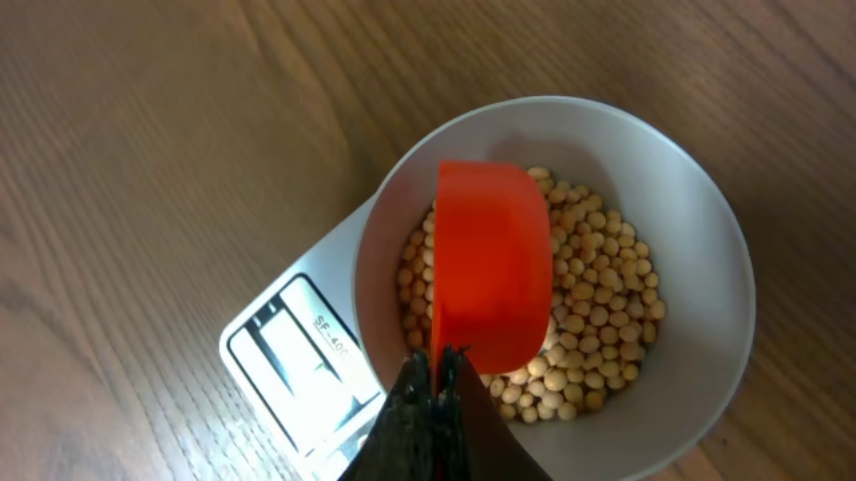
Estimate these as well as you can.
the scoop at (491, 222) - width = 2.9 cm.
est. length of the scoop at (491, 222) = 5.6 cm.
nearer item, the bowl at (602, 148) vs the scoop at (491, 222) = The scoop.
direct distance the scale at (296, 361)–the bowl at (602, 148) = 16.0 cm.
